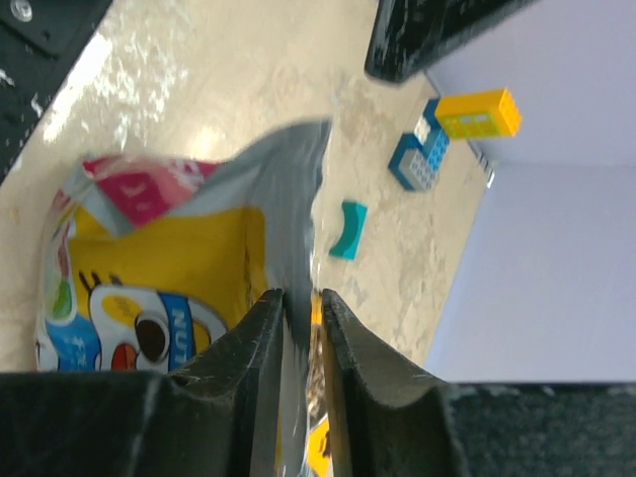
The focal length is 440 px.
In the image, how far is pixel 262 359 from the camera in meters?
0.09

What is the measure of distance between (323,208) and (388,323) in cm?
24.6

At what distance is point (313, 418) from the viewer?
0.53m

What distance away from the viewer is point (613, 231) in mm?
748

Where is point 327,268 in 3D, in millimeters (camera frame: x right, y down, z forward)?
(12, 40, 581)

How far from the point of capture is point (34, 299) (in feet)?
1.11

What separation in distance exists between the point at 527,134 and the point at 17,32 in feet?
2.57

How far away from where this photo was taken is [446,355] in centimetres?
81.5

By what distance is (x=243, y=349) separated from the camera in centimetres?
9.2

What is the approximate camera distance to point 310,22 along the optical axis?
1.663ft

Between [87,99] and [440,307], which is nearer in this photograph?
[87,99]

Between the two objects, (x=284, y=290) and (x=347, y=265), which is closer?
(x=284, y=290)

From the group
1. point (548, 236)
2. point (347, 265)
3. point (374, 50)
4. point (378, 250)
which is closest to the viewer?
point (374, 50)

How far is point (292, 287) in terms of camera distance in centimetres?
13.8

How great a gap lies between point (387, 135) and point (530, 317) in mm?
409

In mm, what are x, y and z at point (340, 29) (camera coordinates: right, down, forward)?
(28, -257, 545)

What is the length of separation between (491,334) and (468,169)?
0.996ft

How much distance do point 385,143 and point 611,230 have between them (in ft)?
1.42

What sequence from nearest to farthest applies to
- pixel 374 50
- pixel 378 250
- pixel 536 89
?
pixel 374 50, pixel 378 250, pixel 536 89

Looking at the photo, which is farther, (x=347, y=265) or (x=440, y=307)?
(x=440, y=307)

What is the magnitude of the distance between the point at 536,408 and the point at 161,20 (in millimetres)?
435

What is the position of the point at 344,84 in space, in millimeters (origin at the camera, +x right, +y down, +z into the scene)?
(33, -195, 561)

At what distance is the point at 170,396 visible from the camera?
0.04 meters
